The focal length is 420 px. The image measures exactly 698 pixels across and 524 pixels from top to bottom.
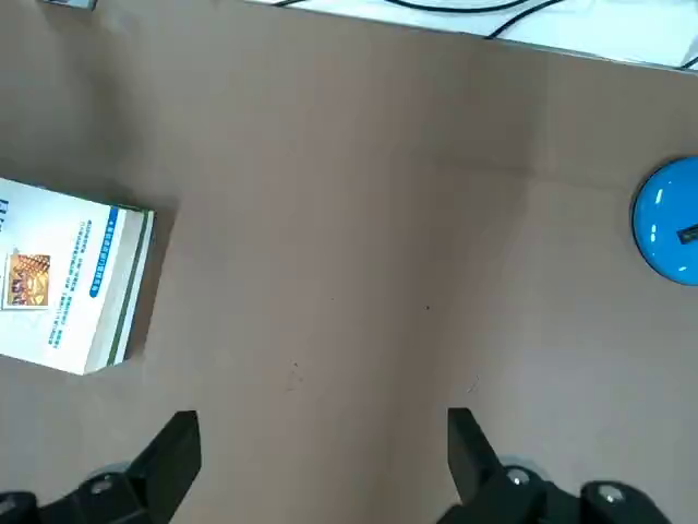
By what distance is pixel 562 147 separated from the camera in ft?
1.50

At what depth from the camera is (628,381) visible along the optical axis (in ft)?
1.48

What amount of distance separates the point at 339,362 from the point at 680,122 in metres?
0.45

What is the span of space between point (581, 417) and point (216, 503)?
40.6 cm

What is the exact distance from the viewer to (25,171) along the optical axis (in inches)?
18.23

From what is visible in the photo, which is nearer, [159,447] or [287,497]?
[159,447]

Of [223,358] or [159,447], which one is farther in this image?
[223,358]

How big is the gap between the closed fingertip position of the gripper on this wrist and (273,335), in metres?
0.31

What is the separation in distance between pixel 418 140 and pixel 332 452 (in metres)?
0.35

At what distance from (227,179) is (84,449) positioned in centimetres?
33.3

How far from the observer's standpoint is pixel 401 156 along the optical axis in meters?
0.46

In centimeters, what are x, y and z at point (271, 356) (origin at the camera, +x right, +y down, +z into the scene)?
(-8.6, 10.0, 45.6)

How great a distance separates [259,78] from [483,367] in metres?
0.40

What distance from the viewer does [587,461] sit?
45.0cm

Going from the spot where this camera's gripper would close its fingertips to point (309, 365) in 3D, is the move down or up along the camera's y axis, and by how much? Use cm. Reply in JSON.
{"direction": "down", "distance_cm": 5.4}

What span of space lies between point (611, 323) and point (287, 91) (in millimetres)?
433

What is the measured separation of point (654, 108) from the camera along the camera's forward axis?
17.90 inches

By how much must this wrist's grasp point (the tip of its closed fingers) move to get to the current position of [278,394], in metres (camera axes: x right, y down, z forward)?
(-0.069, 0.087, 0.300)

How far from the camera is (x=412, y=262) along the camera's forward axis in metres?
0.46

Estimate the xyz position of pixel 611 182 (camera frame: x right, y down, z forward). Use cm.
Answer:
(28.3, -8.8, 45.4)

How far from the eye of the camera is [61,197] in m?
0.41

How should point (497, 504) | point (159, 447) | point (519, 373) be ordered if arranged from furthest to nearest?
1. point (519, 373)
2. point (159, 447)
3. point (497, 504)

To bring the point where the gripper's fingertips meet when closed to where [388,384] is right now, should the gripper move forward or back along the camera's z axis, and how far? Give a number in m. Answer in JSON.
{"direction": "forward", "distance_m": 0.298}

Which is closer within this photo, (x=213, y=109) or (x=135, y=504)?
(x=135, y=504)

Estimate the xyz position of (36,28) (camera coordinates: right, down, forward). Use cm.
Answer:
(-34.8, -26.0, 46.6)

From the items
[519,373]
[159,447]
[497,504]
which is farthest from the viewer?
[519,373]

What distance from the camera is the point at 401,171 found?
1.501ft
